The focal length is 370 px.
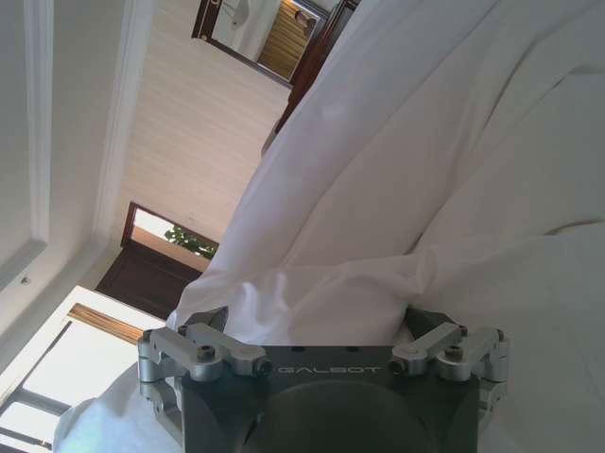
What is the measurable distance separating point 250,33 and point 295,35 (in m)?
0.376

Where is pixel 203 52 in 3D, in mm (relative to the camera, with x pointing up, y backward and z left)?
(1585, -3293, 845)

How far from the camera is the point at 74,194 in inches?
152.57

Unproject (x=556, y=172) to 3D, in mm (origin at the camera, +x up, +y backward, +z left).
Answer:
(48, -311, -219)

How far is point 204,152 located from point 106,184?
4.632 ft

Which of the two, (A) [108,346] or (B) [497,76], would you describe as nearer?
(B) [497,76]

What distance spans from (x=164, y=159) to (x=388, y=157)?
4084mm

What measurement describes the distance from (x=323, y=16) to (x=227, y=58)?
92.8 centimetres

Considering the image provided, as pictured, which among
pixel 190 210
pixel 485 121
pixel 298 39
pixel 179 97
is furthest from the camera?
pixel 190 210

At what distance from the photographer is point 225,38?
314.0 centimetres

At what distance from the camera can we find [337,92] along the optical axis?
42.6 cm

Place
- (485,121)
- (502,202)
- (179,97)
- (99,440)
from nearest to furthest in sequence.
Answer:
(99,440), (502,202), (485,121), (179,97)

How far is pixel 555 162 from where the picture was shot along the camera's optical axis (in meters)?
0.314

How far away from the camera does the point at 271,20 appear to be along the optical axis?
9.822 ft

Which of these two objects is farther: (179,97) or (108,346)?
(108,346)

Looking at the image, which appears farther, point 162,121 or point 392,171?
point 162,121

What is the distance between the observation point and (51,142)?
3020 millimetres

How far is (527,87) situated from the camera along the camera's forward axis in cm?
36.4

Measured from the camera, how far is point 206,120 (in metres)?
3.714

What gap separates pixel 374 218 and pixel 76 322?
580.9 cm

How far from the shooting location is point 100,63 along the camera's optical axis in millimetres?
3153

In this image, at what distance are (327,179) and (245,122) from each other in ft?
11.342

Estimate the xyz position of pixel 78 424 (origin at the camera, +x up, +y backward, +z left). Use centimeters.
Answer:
(-15.0, -28.2, 16.9)
